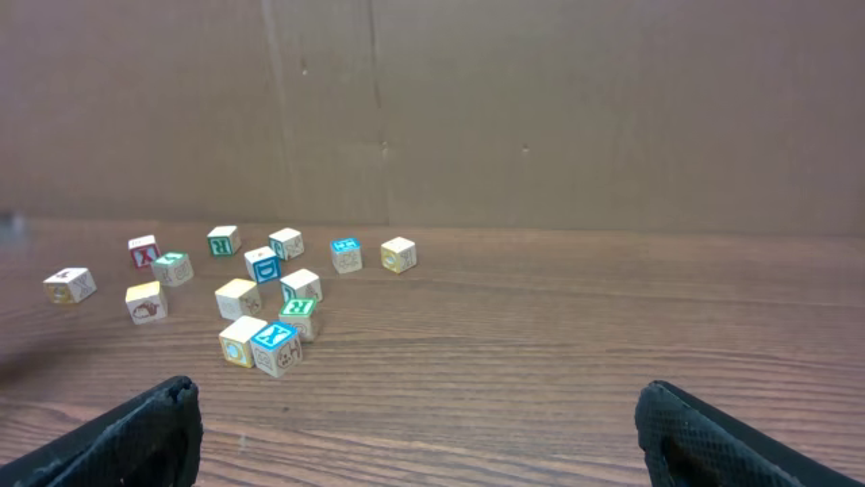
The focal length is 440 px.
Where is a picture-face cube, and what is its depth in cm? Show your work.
Pixel: (238, 298)
Edges: (218, 305), (258, 293)
Span in pixels = √((258 - 218)² + (305 - 293)²) = 42 px
True span ≈ 4.1 cm
Distance from the camera = focal length × true span / span in pixels = 440 × 4.1 / 42 = 43.0 cm
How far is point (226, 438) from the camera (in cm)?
31.6
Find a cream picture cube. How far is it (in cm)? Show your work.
Pixel: (145, 296)
Edges: (141, 285), (151, 320)
Span in pixels = √((151 - 141)² + (320 - 285)²) = 36 px
True span ≈ 3.8 cm
Distance from the camera = focal length × true span / span in pixels = 440 × 3.8 / 36 = 46.4 cm
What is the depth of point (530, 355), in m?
0.383
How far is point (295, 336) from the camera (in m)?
0.373
